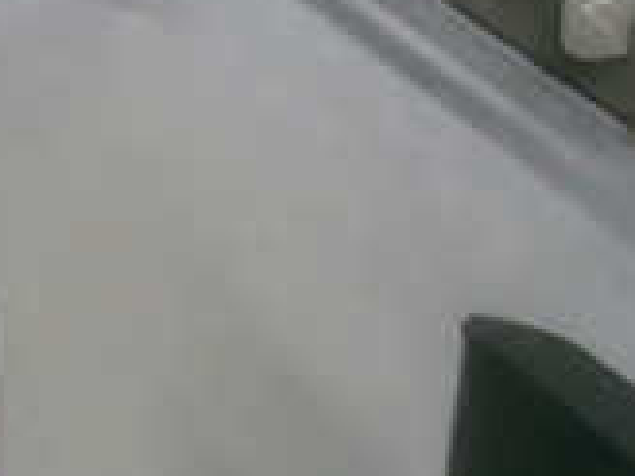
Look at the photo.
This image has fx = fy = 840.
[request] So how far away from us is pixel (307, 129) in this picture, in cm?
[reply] Approximately 21.8 cm.
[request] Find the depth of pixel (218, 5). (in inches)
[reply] Roughly 9.6 in.
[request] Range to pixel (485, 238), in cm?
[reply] Pixel (485, 238) sits about 20.1 cm away.
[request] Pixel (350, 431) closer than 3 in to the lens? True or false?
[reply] false
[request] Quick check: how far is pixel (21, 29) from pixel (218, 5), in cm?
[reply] I get 5.7 cm.
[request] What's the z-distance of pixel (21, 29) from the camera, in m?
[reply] It's roughly 0.238 m from the lens.
